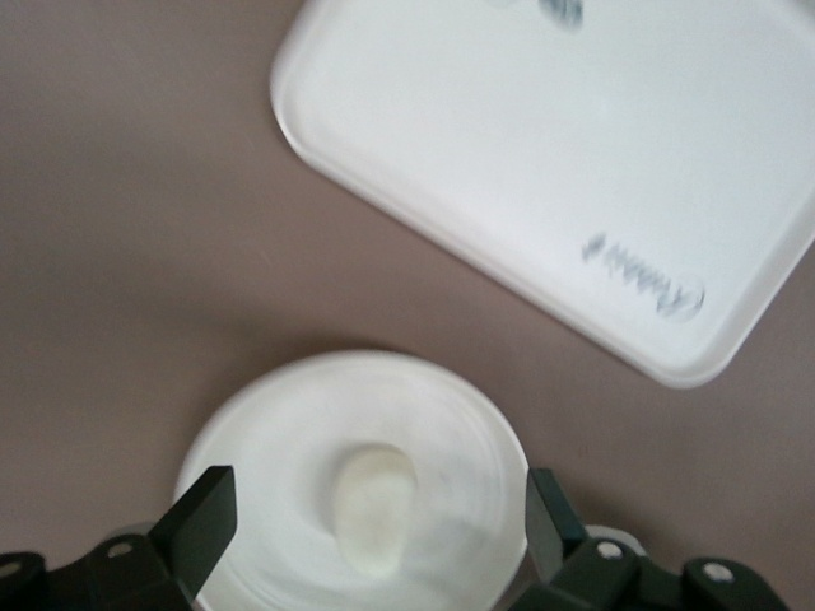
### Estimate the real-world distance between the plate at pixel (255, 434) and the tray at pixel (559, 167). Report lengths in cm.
The distance from the plate at pixel (255, 434) to the tray at pixel (559, 167) is 22.0 cm.

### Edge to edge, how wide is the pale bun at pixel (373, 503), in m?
The pale bun at pixel (373, 503) measures 0.046 m across.

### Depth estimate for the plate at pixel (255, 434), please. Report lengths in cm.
From the lens, the plate at pixel (255, 434) is about 26.5 cm away.

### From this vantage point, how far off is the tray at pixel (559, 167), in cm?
The tray at pixel (559, 167) has a depth from the camera of 26.8 cm.

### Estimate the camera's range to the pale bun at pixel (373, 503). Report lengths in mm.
In camera coordinates, the pale bun at pixel (373, 503) has a depth of 281 mm.

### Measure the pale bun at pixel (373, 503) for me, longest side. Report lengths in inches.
Based on the photo, the length of the pale bun at pixel (373, 503) is estimated at 3.1 in.

